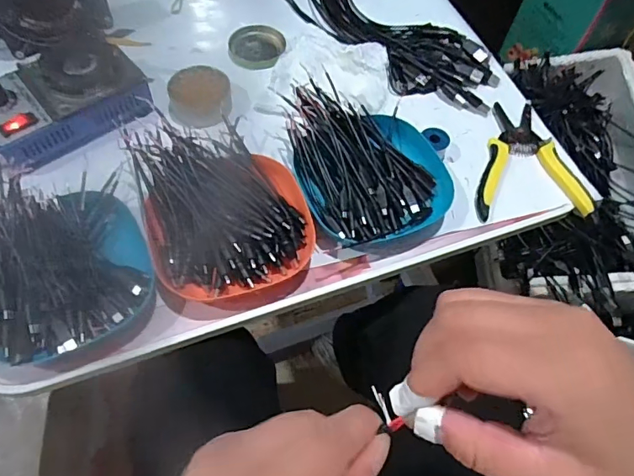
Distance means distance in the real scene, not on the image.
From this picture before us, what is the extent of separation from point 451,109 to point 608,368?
1.364 ft

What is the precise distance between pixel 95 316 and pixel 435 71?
0.436 m

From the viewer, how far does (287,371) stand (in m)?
0.874

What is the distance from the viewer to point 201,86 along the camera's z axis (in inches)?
19.78

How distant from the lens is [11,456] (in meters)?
0.676

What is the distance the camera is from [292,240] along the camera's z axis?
1.373ft

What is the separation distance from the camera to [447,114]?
0.539 meters

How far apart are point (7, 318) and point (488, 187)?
0.435 m

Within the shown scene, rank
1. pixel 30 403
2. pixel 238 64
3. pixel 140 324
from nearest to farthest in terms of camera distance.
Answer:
pixel 140 324 < pixel 238 64 < pixel 30 403

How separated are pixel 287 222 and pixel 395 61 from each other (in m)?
0.259

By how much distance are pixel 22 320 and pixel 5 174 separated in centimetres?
13.4

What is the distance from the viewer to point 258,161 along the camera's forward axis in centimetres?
45.3

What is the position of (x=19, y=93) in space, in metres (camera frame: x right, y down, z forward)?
(-0.286, -0.139, 0.464)

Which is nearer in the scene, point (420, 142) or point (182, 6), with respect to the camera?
point (420, 142)

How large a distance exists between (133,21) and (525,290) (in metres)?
0.622

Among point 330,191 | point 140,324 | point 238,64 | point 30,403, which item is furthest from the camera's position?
point 30,403

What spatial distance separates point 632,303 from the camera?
2.146 feet

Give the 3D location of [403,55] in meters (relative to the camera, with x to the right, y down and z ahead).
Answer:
(0.100, -0.211, 0.558)

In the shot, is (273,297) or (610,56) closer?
(273,297)

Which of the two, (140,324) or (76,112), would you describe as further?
(76,112)

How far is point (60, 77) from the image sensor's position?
0.466m

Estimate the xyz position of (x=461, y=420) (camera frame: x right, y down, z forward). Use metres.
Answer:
(0.060, 0.076, 0.201)

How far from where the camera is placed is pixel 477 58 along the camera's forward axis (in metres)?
0.558
